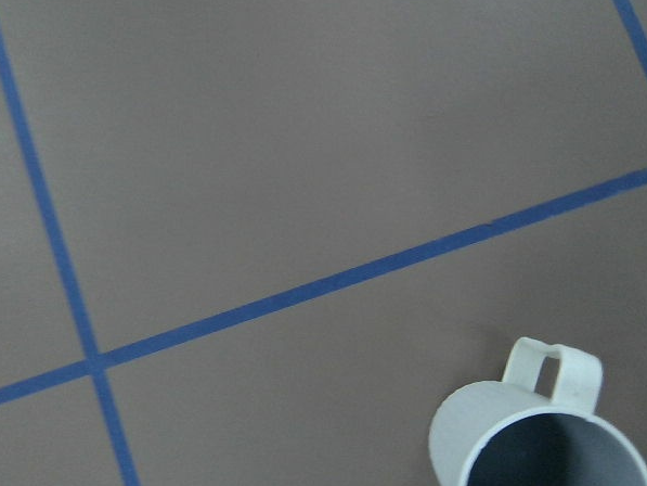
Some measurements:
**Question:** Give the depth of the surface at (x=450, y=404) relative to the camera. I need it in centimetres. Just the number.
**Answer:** 29.6

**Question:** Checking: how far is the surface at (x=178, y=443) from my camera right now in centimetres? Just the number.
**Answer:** 31.6

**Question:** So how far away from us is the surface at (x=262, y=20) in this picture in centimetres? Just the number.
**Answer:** 33.9

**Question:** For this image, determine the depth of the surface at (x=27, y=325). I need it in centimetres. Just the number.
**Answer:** 32.9

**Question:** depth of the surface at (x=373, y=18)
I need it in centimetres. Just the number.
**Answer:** 33.4

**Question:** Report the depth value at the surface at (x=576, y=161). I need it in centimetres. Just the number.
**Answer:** 31.7

